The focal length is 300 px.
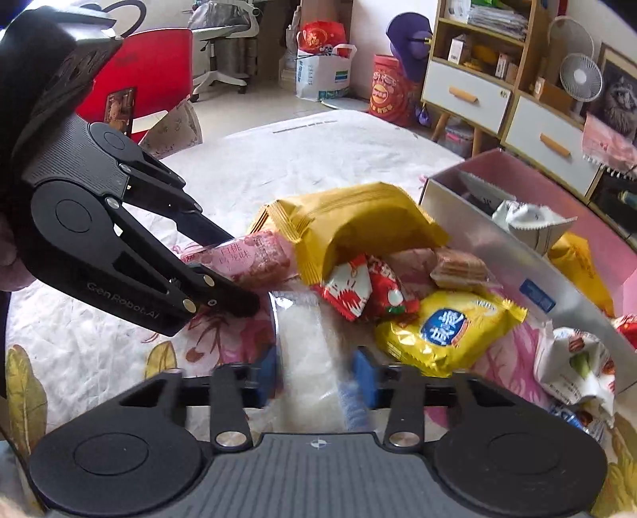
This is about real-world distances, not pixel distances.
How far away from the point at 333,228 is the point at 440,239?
0.289 ft

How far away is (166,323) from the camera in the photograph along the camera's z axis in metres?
0.110

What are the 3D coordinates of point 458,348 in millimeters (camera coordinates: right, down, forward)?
(73, 35, 143)

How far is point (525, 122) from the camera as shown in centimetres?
73.6

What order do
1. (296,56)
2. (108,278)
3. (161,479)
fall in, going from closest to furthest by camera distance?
(161,479) < (108,278) < (296,56)

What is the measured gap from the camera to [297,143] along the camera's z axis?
0.360 m

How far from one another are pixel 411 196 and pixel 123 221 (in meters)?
0.267

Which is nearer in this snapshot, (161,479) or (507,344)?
(161,479)

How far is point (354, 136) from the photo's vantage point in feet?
1.266

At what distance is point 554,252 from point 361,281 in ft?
0.652

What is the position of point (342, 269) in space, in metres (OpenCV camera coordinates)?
(0.013, -0.007, 0.176)

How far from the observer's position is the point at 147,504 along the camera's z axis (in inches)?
1.26

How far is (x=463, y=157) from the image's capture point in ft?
3.572

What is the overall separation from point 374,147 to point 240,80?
1.824 m

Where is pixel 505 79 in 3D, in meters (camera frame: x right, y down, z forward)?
(0.733, -0.803, 0.792)

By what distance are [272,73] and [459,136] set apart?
1605 millimetres

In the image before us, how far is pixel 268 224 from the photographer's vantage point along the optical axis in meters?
0.230

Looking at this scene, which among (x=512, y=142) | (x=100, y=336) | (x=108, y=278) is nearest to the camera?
(x=108, y=278)

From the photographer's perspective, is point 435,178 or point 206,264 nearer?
point 206,264

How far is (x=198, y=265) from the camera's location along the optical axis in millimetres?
140

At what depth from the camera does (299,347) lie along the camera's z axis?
13.5 cm

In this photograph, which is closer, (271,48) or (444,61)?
(444,61)

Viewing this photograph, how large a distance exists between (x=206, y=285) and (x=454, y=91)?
3.924ft
